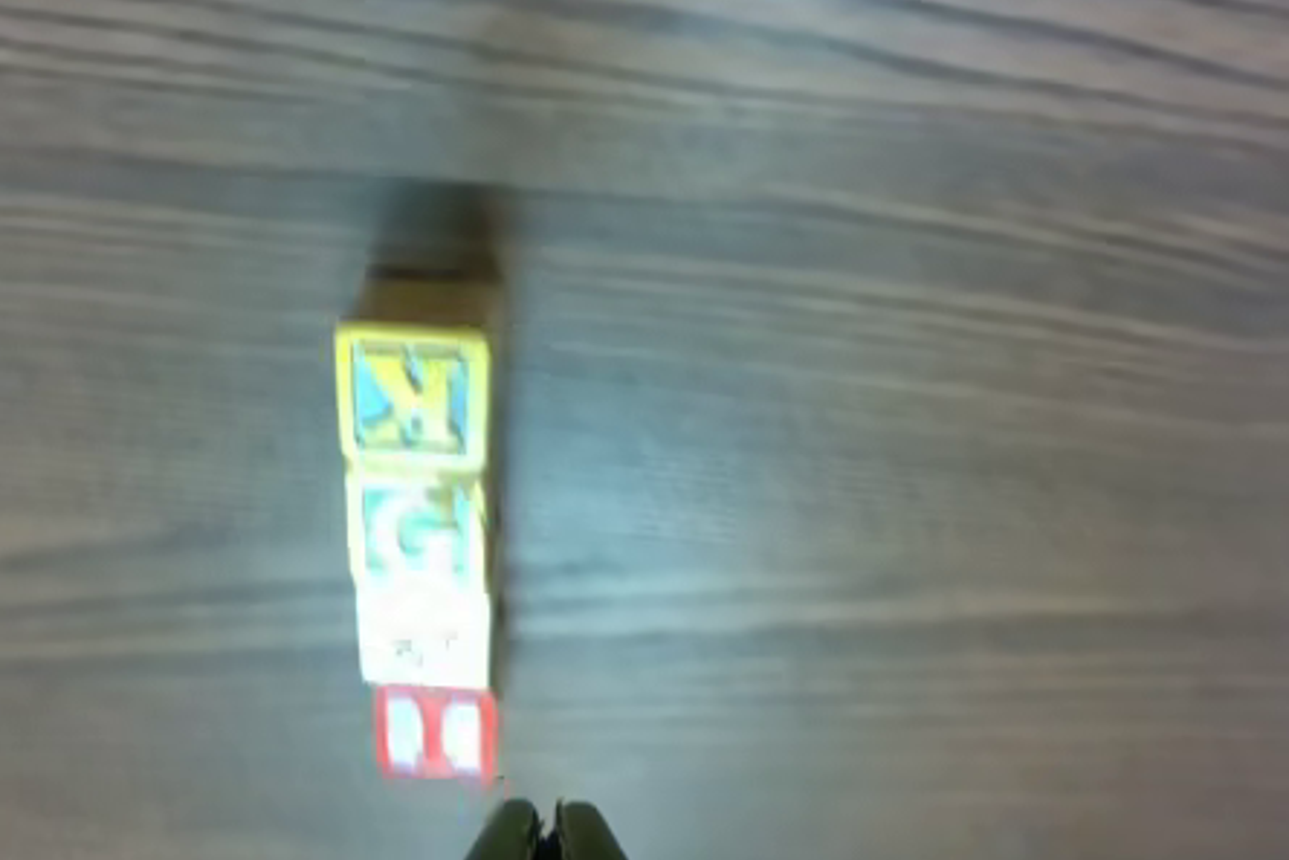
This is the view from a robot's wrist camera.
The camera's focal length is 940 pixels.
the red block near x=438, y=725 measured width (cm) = 3.0
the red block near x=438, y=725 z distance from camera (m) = 0.229
